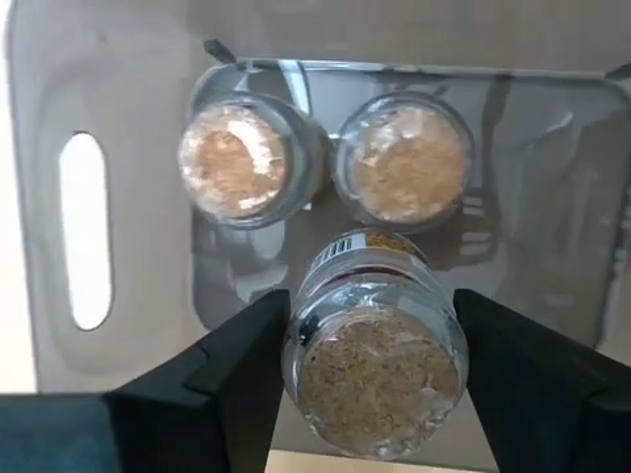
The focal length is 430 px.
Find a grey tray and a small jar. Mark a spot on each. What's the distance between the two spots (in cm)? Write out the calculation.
Grey tray: pixel (526, 248), depth ≈ 17.5 cm
Small jar: pixel (373, 348), depth ≈ 7.8 cm
Offset in the image plane ≈ 7.5 cm
Depth offset = 17.5 - 7.8 = 9.7 cm
Total distance = sqrt(offset in the image plane^2 + depth offset^2) = sqrt(7.5^2 + 9.7^2) = 12.3 cm
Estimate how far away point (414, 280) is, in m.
0.091
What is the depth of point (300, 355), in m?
0.082
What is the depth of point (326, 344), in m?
0.079
